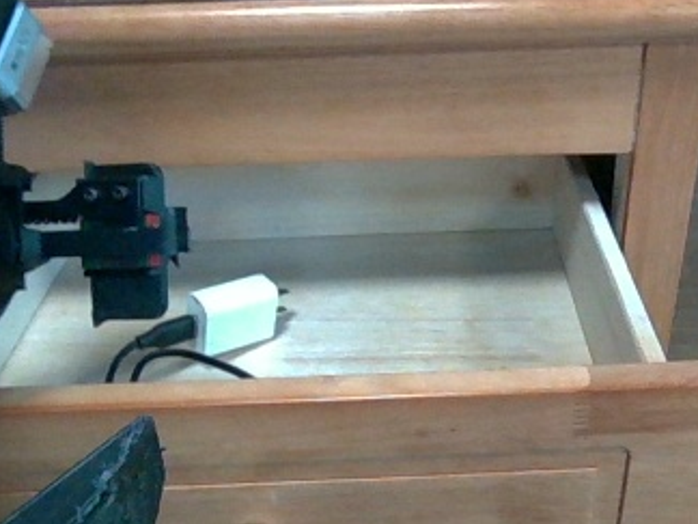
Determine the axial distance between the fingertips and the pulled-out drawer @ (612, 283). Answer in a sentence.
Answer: The approach-axis offset between the TCP and the pulled-out drawer @ (612, 283) is 28.1cm.
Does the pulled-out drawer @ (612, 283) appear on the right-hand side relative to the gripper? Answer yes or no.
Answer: yes
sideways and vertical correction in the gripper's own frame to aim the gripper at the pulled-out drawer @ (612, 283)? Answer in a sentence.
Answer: Aligning the claw with the pulled-out drawer @ (612, 283) in the gripper's own frame takes 8.1cm right and 15.8cm down.
